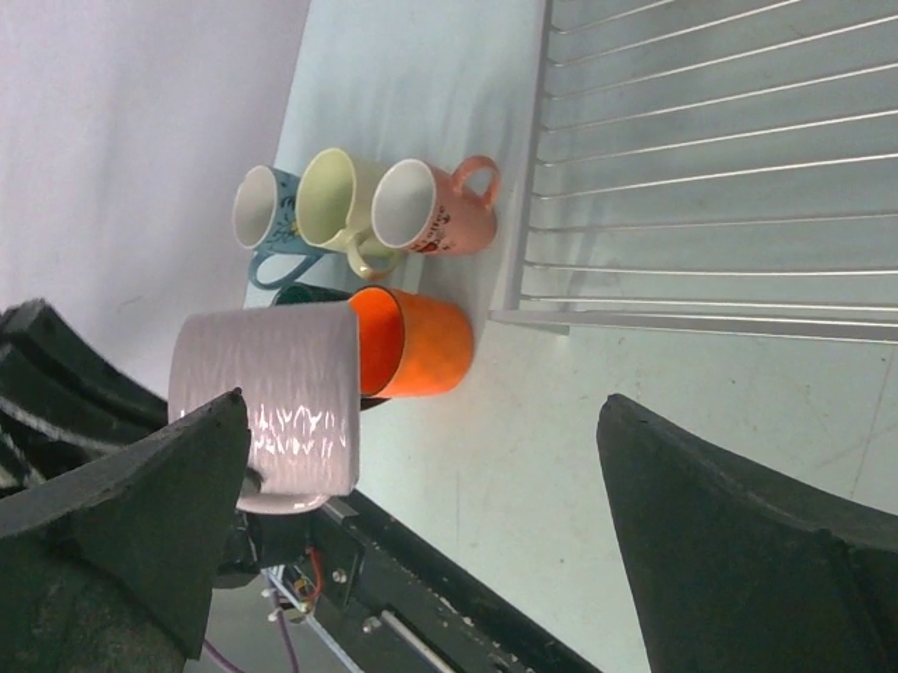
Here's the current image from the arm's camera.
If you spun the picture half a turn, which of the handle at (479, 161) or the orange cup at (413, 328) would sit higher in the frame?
The orange cup

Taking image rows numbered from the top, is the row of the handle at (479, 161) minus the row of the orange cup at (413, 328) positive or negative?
Negative

